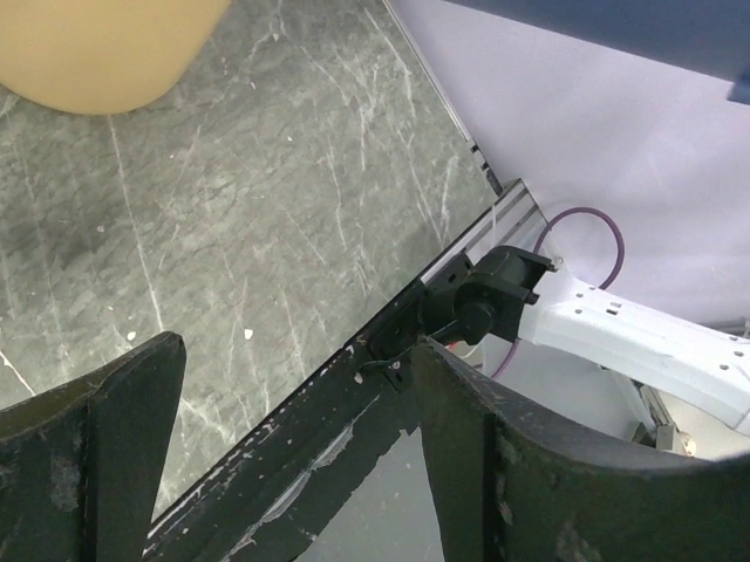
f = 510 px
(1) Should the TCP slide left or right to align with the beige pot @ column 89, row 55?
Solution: Left.
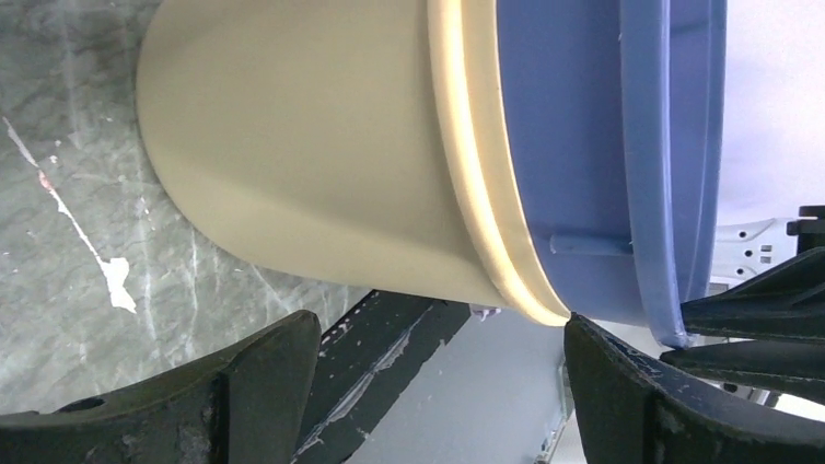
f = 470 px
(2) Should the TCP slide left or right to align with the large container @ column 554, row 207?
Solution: Right.
